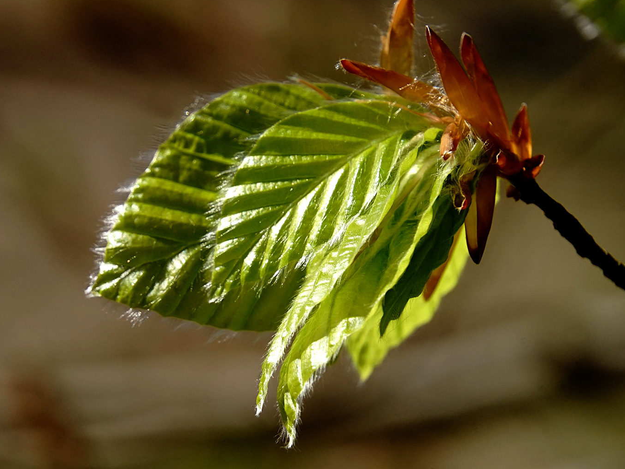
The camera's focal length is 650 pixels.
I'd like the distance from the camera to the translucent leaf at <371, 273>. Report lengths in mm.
About 71 mm.

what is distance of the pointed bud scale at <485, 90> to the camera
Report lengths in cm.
About 8 cm.

